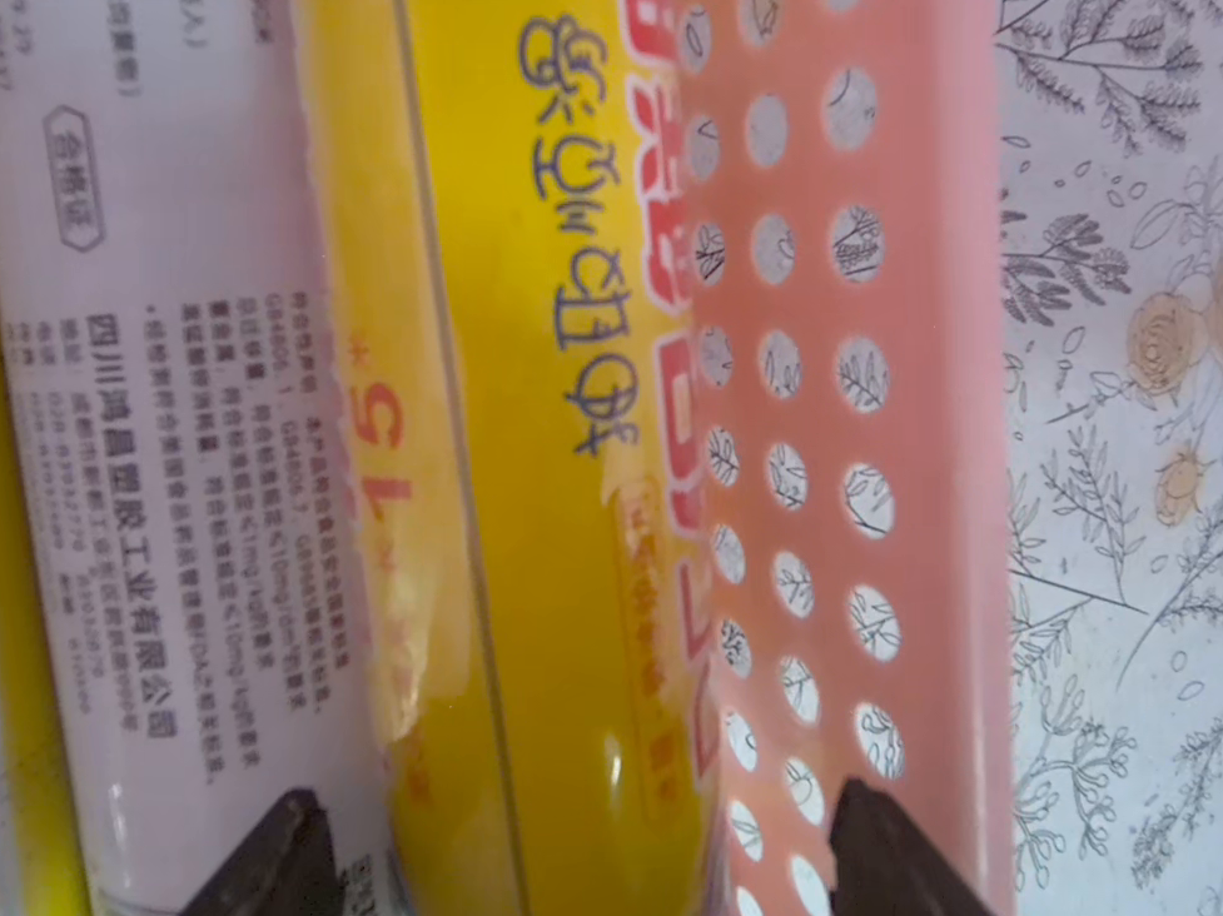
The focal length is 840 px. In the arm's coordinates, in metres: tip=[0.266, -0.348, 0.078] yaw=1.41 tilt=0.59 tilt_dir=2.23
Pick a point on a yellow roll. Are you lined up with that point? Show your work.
Yellow roll: pixel (531, 344)
Where the gripper would land: (599, 812)
Gap right in the picture ≈ -0.010 m
Gap up in the picture ≈ 0.051 m
Picture right, in the arm's axes = (cos(yaw), sin(yaw)) = (cos(1.41), sin(1.41)) = (0.160, 0.987)
Picture up, in the arm's axes = (-sin(yaw), cos(yaw)) = (-0.987, 0.160)
Move = gap right · picture right + gap up · picture up = -0.010 · (0.160, 0.987) + 0.051 · (-0.987, 0.160) = (-0.052, -0.002) m
Target = tip + move = (0.266, -0.348) + (-0.052, -0.002) = (0.214, -0.350) m
Length of the move = √((-0.052)² + (-0.002)²) = 0.052 m
Lined up (within 0.02 m)? 0.052 ≥ 0.02, so no
